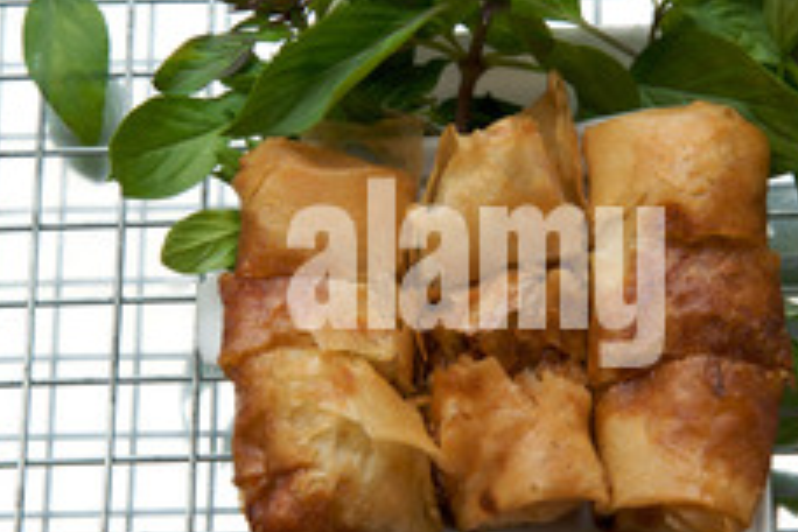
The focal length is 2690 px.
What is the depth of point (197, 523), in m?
0.689
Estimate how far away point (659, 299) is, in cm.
63.3
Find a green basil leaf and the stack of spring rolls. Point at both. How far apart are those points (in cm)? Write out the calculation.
Green basil leaf: at (327, 68), depth ≈ 62.4 cm
Stack of spring rolls: at (516, 344), depth ≈ 63.9 cm
Gap across the image ≈ 7.8 cm
Depth gap = 63.9 - 62.4 = 1.5 cm
Distance = √(gap across the image² + depth gap²) = √(7.8² + 1.5²) = 7.9 cm
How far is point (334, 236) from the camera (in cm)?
63.5
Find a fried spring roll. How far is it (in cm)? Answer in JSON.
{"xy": [701, 330], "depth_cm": 63.2}
